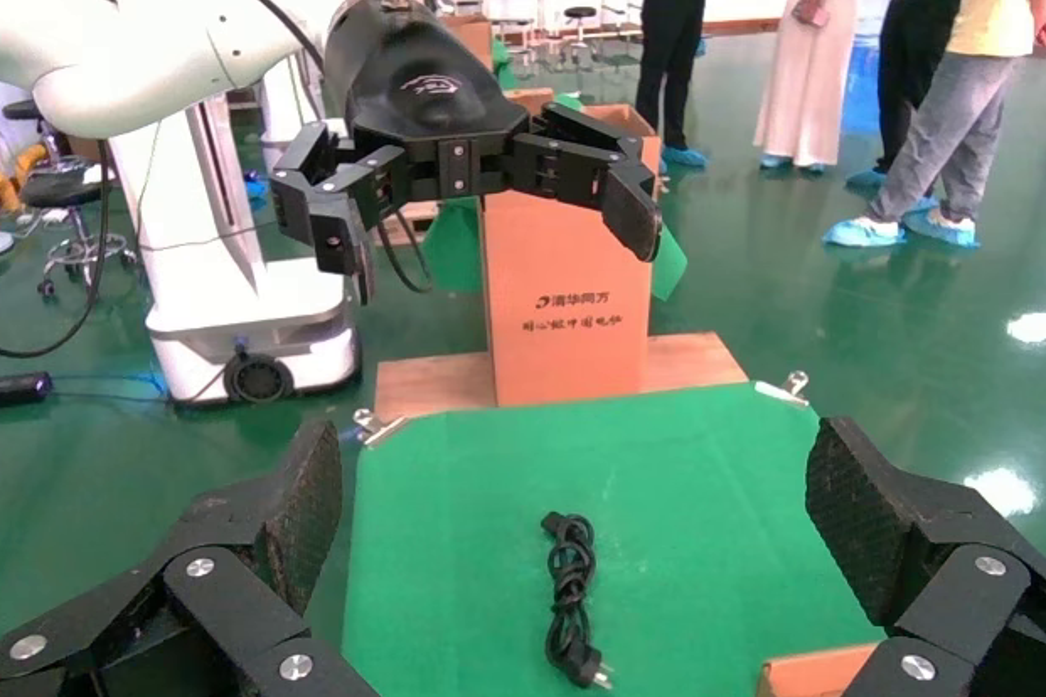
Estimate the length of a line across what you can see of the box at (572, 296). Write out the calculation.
Real span ≈ 45.8 cm
Edge pixels: (486, 299), (650, 294)
Apparent span = √((650 − 486)² + (299 − 294)²) = 164 px
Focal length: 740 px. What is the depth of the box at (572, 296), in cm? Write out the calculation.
Depth = focal length × real span ÷ apparent span = 740 × 45.8 ÷ 164 = 206.7 cm
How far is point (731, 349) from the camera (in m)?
2.489
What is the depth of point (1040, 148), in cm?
394.4
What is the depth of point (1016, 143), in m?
4.037
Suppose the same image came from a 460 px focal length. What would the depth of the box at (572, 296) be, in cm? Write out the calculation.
Depth = focal length × real span ÷ apparent span = 460 × 45.8 ÷ 164 = 128.5 cm
